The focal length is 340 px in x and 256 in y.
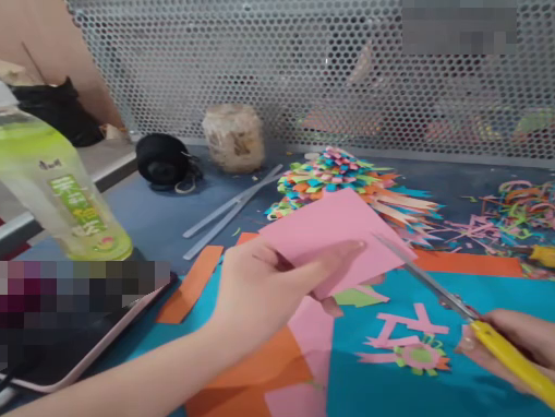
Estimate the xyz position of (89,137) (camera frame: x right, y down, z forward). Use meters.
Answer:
(-1.572, -0.752, 3.110)

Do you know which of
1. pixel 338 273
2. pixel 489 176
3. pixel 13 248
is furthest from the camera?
pixel 489 176

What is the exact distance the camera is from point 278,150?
639 millimetres

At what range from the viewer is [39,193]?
0.968 feet

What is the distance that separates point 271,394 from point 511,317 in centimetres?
17.7

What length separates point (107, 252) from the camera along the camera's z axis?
0.352 metres

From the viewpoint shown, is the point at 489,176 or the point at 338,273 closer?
the point at 338,273

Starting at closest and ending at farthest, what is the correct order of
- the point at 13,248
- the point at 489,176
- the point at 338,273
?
the point at 338,273 < the point at 13,248 < the point at 489,176

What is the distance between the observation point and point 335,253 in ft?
0.684

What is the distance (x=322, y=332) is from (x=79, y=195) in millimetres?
266

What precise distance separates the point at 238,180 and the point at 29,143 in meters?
0.296

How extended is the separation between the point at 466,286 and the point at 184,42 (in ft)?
2.091

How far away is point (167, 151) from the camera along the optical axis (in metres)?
0.533

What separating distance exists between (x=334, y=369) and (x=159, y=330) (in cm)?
15.4

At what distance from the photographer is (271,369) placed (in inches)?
9.23

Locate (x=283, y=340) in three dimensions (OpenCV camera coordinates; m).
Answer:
(0.005, 0.144, 0.262)

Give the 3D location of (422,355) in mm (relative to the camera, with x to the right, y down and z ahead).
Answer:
(113, 149, 238)

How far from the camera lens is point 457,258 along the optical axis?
348 millimetres

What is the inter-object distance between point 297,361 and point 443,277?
185 millimetres

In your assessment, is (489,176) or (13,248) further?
(489,176)

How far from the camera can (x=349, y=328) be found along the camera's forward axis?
26.9 cm

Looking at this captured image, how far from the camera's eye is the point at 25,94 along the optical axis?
2779 millimetres
